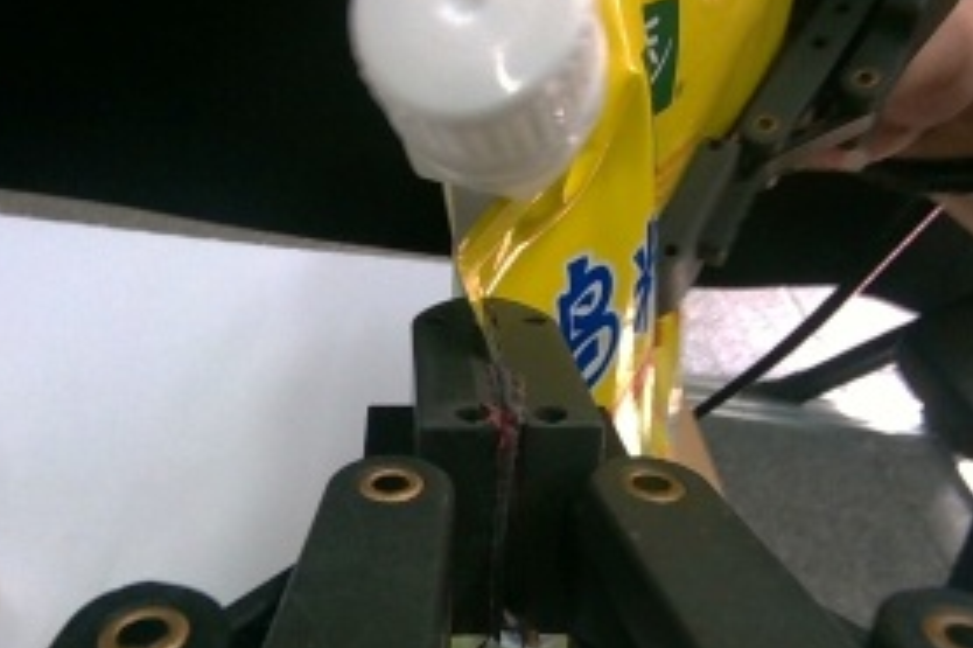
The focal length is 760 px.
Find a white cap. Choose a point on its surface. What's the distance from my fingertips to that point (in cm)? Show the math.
Where the fingertips would meet: at (470, 390), depth ≈ 11.4 cm
White cap: at (474, 26), depth ≈ 8.9 cm
Ahead = object depth - fingertip depth = 8.9 - 11.4 = -2.5 cm
Right of the fingertips ≈ -0.2 cm
Down from the fingertips ≈ -4.4 cm
Total distance = √(ahead² + right² + down²) = √((-2.5)² + (-0.2)² + (-4.4)²) = 5.1 cm
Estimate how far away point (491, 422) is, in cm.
8.4
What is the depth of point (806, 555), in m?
1.154
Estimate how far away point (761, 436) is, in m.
1.344
